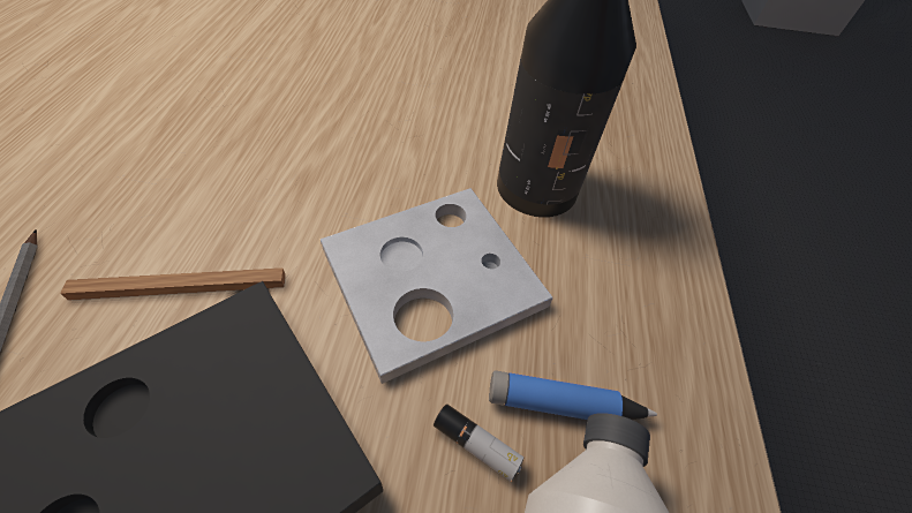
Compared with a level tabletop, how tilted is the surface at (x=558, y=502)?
about 48°
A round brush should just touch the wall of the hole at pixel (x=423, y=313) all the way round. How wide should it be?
about 3.8 cm
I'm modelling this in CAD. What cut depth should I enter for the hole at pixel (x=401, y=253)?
about 0.5 cm
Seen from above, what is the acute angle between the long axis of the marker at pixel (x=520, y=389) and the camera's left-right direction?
about 8°
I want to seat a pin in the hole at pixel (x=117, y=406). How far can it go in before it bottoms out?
about 0.9 cm
